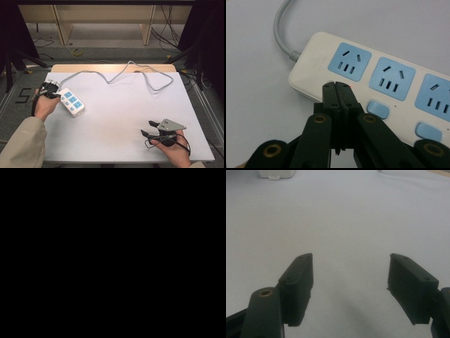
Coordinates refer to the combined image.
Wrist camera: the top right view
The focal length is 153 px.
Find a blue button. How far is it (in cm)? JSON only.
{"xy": [378, 109], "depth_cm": 13.1}
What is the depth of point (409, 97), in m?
0.131
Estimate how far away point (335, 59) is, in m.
0.153
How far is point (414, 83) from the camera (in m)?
0.135
